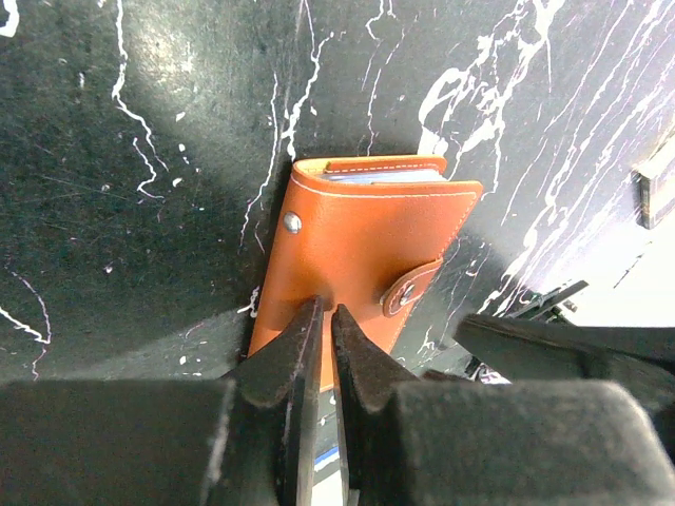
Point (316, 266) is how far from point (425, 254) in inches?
2.0 inches

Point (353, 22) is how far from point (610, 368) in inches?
4.9 inches

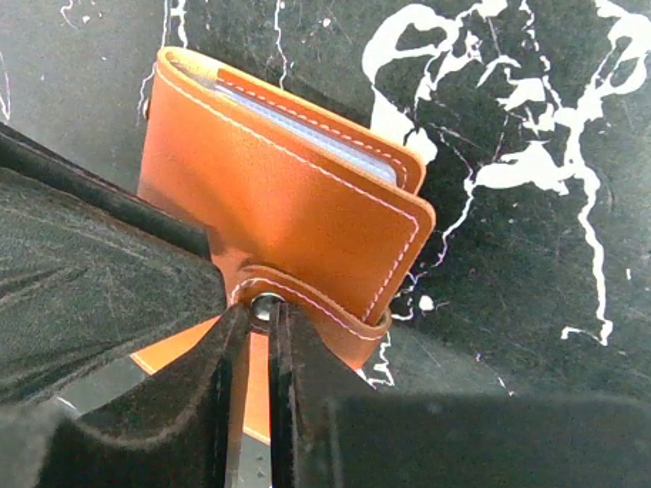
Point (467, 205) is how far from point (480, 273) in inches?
0.7 inches

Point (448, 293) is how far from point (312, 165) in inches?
2.0 inches

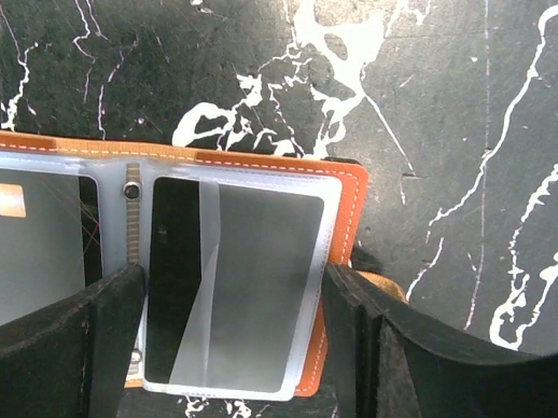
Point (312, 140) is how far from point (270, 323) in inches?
2.7 inches

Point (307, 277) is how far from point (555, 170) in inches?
3.8 inches

